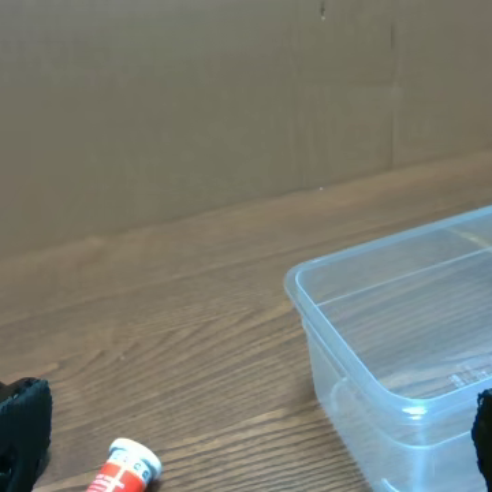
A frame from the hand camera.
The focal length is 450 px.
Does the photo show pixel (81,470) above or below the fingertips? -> below
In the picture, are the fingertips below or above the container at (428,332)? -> below
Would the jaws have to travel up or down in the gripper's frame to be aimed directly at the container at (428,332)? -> down
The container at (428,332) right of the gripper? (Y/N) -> Y
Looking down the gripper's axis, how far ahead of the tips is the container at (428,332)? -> 22.0 cm
